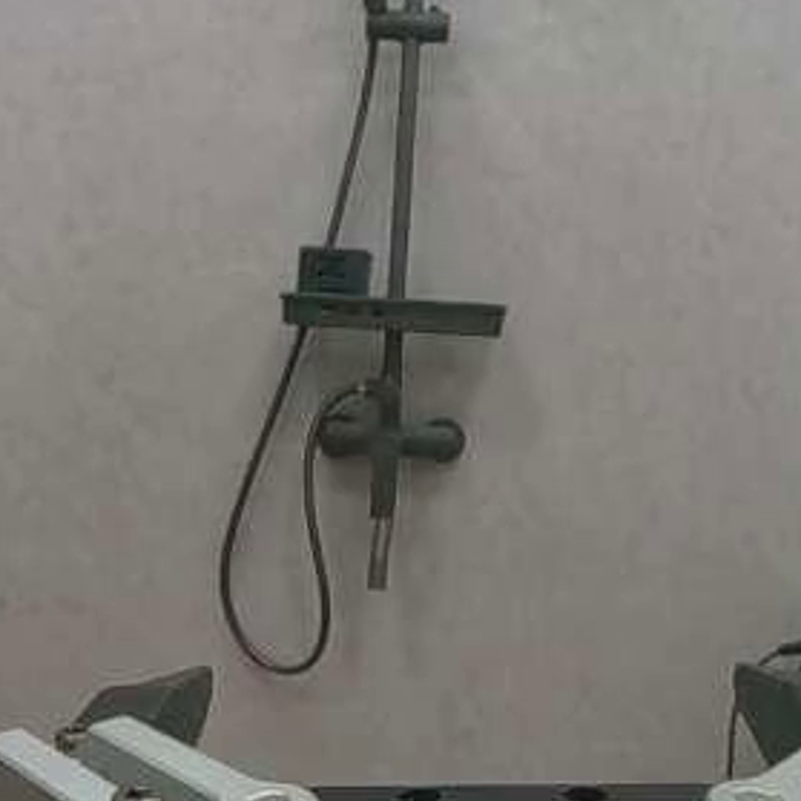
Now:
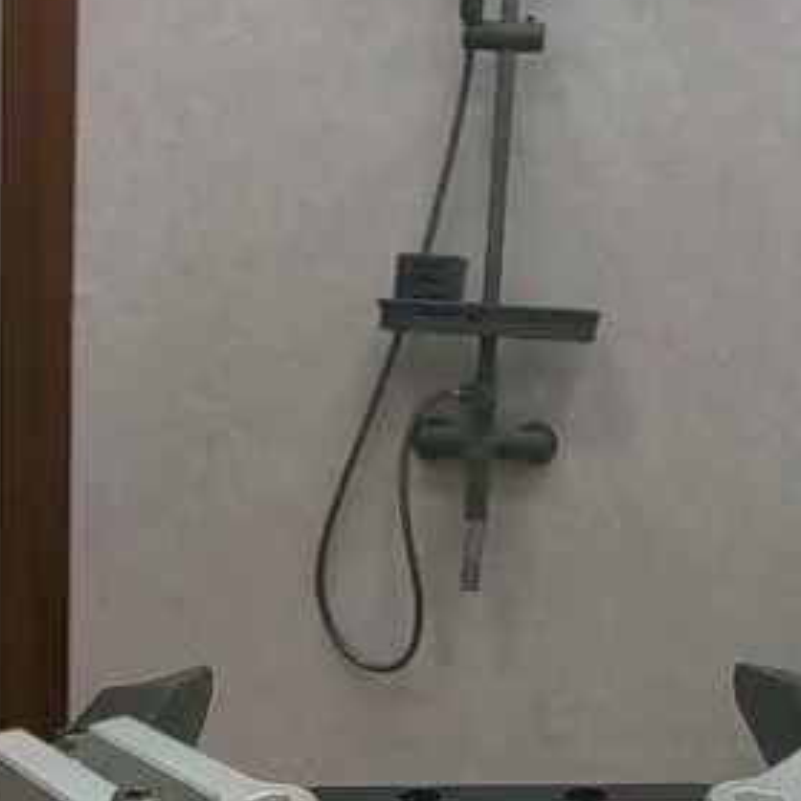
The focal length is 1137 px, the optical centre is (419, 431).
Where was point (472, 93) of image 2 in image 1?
[376, 83]
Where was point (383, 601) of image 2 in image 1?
[289, 601]
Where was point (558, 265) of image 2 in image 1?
[463, 259]
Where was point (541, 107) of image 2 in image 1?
[446, 99]
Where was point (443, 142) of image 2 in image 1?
[347, 133]
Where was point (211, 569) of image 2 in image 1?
[111, 571]
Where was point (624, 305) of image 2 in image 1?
[530, 300]
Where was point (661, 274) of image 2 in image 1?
[567, 268]
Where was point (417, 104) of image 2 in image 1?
[320, 94]
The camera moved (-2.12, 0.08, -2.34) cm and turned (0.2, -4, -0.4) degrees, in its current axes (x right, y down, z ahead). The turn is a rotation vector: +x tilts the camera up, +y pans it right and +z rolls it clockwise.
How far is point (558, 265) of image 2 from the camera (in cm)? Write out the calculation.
Same point in image 1: (463, 259)
Lens distortion: small
Corrected for the turn = (463, 259) rotated by (-0.2, 4, 0.4) degrees = (544, 263)
Disparity in x = 544 - 558 = -14 px
Pixels from centre = 544 - 419 = 125 px
Depth = (focal length * move right - pixels from centre * move ahead) / disparity = (1137 * (-2.12) - 125 * (-2.34)) / (-14) = (-2410.44 - (-292.5)) / (-14) = -2117.94 / (-14) = 151.3 cm
